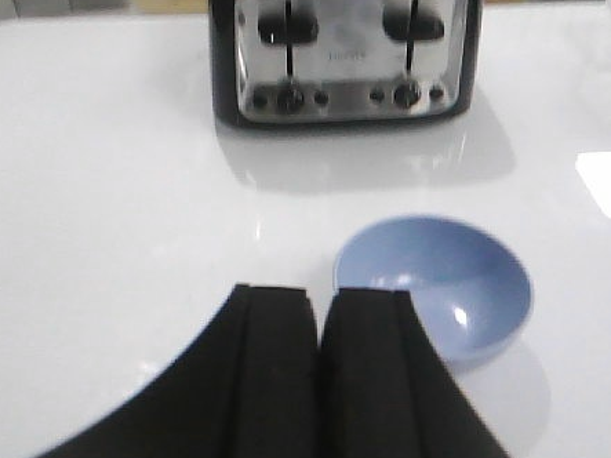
Point [465, 202] sits 60 centimeters from the camera.
Relative to the camera, point [222, 192] sits at a depth of 61 centimeters.
The distance of point [222, 192] from point [239, 432] is about 54 centimeters.
Of point [62, 122] and the blue bowl at [435, 289], the one with the larger depth is point [62, 122].
Between the blue bowl at [435, 289] and point [186, 157], the distance is 28 centimeters.
Between point [239, 432] and point [196, 104], the one closer to the camera is point [239, 432].
Seen from the camera, point [185, 21] lies at a depth of 88 centimeters.
